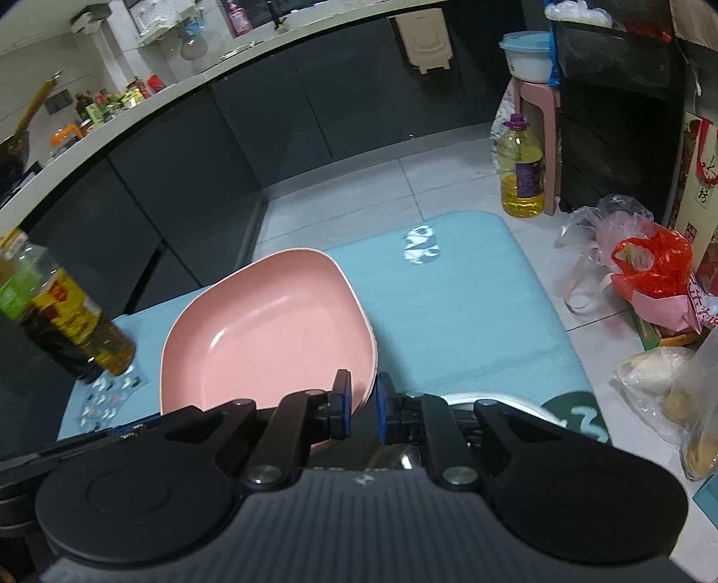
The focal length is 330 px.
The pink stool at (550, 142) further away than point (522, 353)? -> Yes.
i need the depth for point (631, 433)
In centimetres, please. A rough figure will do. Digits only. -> 49
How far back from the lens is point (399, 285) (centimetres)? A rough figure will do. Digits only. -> 27
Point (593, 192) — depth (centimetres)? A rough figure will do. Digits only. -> 72
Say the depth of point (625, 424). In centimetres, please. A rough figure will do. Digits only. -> 51
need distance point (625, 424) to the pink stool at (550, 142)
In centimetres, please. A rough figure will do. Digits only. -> 80
